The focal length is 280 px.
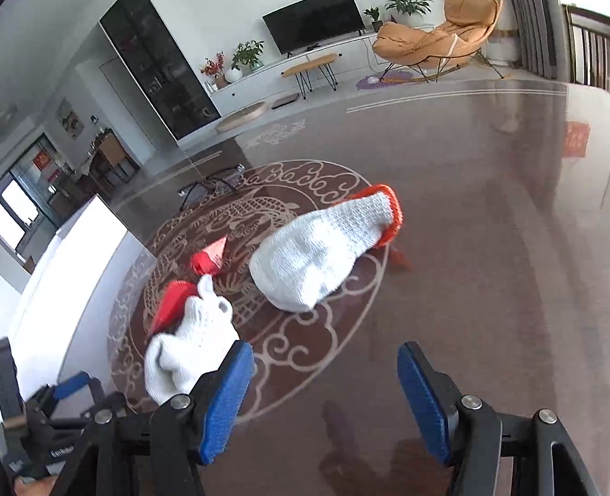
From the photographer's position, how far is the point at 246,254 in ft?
0.854

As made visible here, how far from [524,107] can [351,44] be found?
8.103 feet

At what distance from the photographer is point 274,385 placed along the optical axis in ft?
0.532

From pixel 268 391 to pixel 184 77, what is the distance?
3537 millimetres

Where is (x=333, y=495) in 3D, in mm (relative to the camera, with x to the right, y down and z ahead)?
(13, 127, 103)

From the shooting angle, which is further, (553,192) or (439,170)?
(439,170)

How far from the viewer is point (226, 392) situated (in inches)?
3.29

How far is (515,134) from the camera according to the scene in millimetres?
230

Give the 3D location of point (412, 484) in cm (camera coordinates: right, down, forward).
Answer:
(5.1, 11.4, 9.3)

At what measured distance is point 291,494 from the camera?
0.360 feet

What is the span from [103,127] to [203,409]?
4942 millimetres

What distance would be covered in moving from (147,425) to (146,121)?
5.028m

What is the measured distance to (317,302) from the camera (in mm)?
192

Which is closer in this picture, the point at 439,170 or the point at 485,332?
the point at 485,332

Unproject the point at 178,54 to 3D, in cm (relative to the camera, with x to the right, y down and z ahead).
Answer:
(-146.7, -223.1, 240.6)

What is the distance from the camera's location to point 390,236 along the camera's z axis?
181 millimetres

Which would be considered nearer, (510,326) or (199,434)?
(199,434)

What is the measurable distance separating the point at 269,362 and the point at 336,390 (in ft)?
0.171

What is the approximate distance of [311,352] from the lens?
0.551ft

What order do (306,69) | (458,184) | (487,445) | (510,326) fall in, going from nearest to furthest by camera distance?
1. (487,445)
2. (510,326)
3. (458,184)
4. (306,69)

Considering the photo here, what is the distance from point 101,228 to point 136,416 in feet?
1.640

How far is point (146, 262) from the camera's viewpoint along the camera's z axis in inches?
13.71

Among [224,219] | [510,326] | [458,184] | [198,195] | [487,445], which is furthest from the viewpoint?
[198,195]
